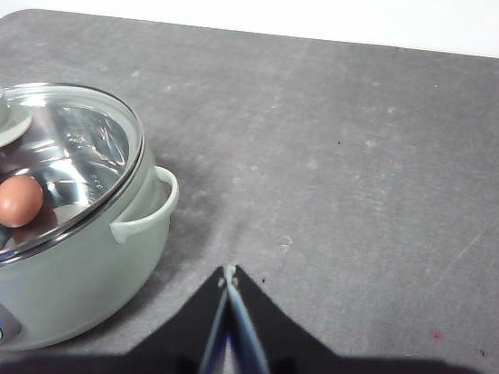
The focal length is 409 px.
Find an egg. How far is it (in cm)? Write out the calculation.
Pixel: (18, 201)
Edge pixels: (0, 184), (34, 218)
Span in pixels = sqrt((34 - 0)^2 + (218 - 184)^2) = 48 px
Actual span ≈ 4.4 cm
Depth = focal length * actual span / span in pixels = 409 * 4.4 / 48 = 37.5 cm
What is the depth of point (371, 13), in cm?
69.2
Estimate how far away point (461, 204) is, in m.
0.46
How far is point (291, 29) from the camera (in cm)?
76.2
